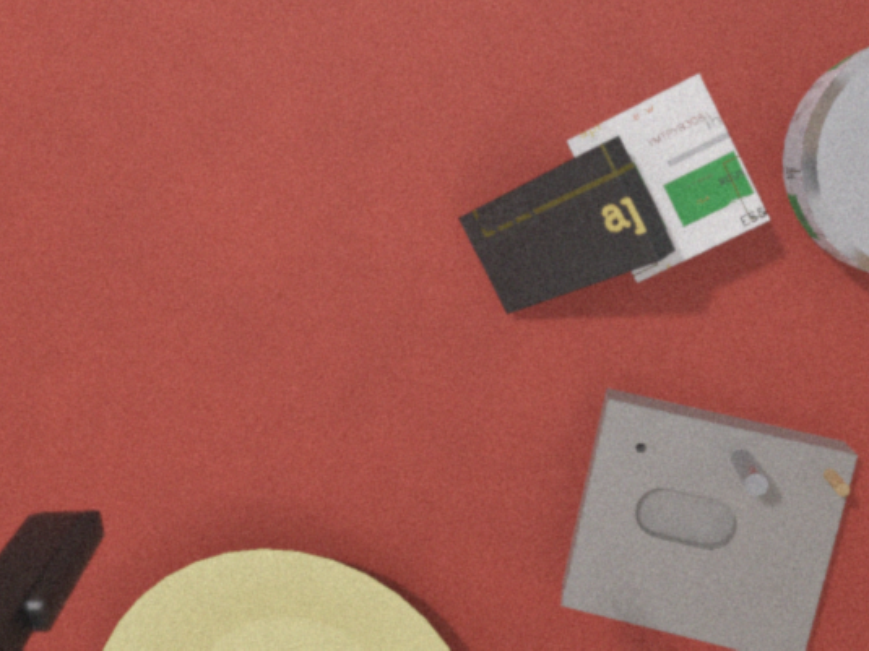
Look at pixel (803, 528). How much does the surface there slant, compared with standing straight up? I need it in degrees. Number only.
90
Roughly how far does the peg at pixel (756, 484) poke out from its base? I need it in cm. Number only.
2.6
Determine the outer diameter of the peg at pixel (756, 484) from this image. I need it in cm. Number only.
0.8
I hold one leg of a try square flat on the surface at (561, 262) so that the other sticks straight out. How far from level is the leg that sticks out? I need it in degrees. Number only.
50
